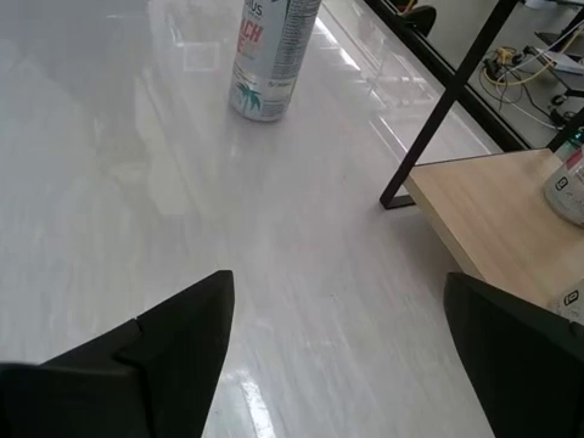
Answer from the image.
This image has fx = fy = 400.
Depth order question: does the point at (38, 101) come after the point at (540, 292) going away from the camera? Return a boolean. true
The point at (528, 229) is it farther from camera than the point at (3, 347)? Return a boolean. true
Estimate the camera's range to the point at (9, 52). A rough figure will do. 35 cm or so.
